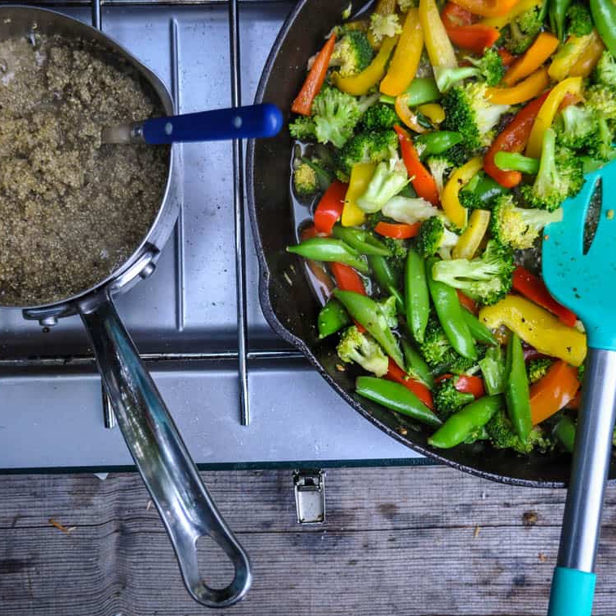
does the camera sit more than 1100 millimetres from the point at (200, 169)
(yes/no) No.
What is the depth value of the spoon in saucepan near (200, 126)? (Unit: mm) 377 millimetres.
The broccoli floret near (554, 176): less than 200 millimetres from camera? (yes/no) No.
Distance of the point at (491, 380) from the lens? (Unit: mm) 463 millimetres.
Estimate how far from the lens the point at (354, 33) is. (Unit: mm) 457 millimetres.
